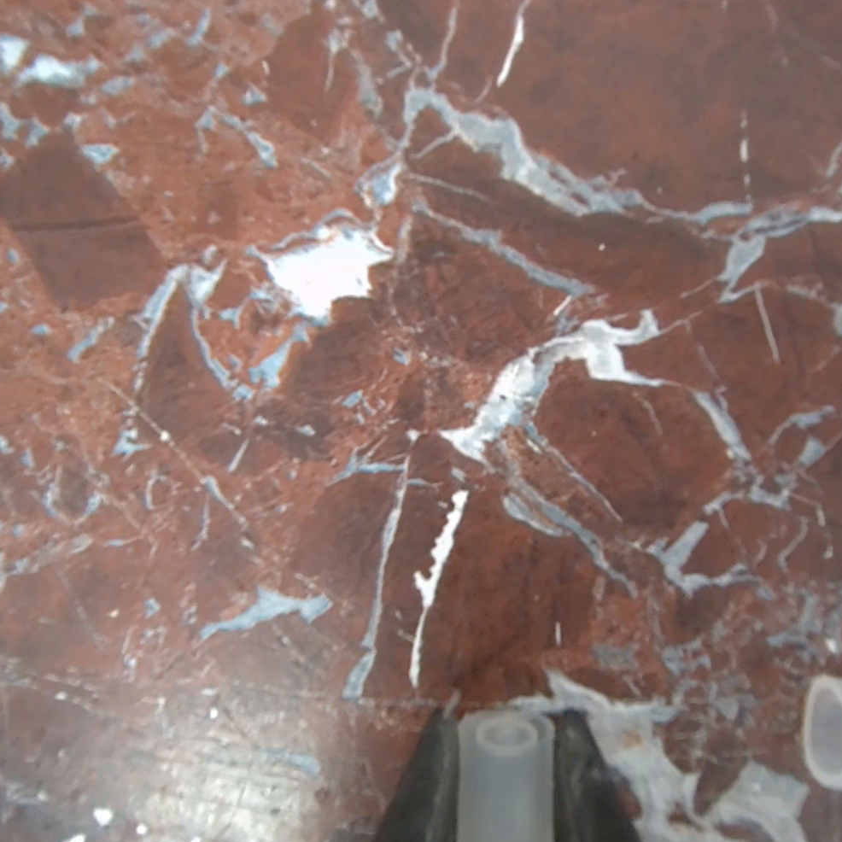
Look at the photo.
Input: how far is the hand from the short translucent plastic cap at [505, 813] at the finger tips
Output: 10 mm
